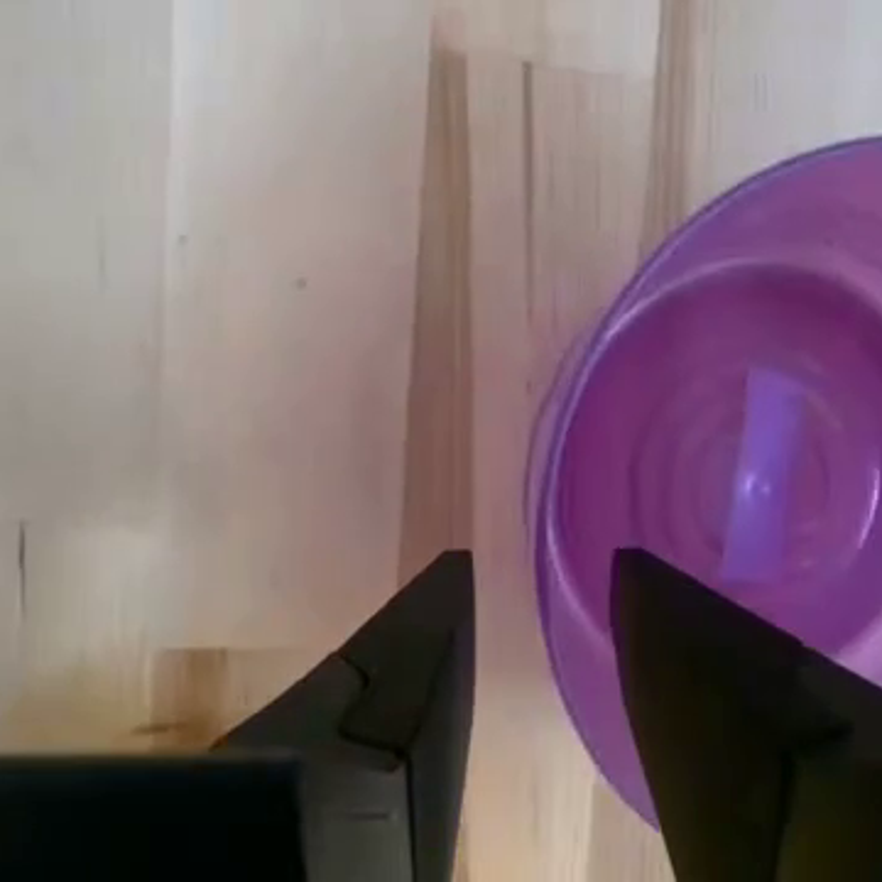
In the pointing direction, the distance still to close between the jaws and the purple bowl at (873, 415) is 66 millimeters.
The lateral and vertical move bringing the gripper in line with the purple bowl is 75 millimeters right and 1 millimeter up.
